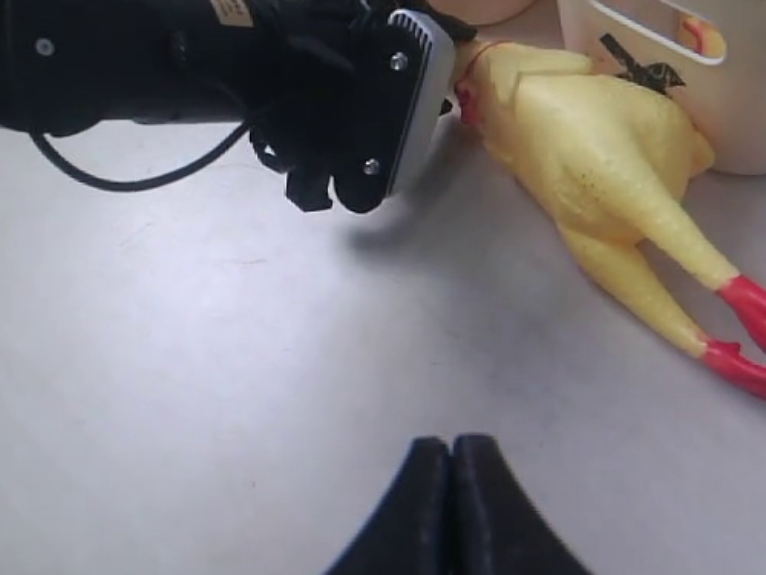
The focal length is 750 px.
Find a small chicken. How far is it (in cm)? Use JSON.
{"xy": [608, 154], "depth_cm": 33.7}
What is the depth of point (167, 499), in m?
0.406
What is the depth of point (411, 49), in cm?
31.4
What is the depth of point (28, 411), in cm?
44.5
